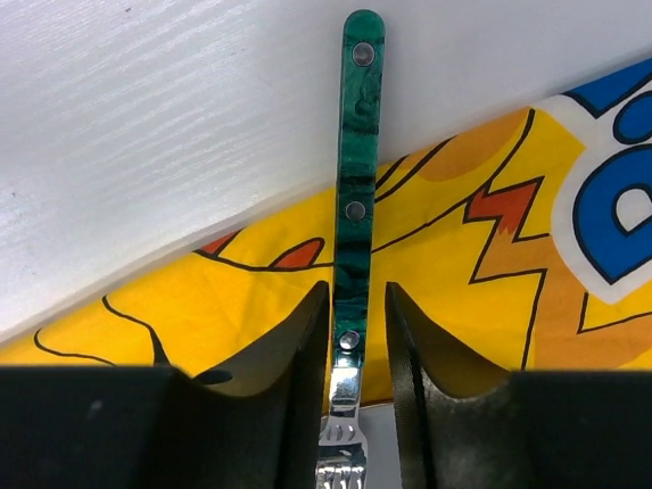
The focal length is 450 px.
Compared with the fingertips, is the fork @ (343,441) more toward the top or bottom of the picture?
bottom
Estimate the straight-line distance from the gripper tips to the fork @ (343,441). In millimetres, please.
66 mm
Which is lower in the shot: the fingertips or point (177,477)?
point (177,477)
